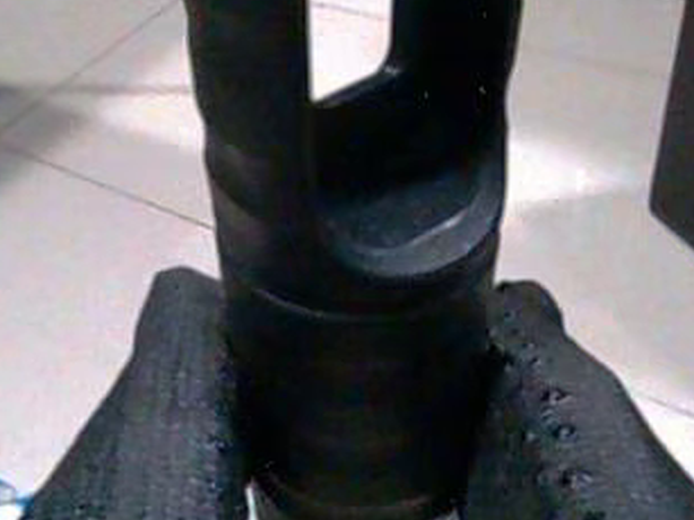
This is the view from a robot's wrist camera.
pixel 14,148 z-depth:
4.3 ft
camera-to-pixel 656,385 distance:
3.0 ft
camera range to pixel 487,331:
0.3 ft
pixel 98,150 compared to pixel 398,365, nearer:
pixel 398,365
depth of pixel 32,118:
4.4 ft
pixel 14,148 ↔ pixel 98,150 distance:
0.4 ft
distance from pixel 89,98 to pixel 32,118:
0.3 ft
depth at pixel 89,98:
4.5 ft
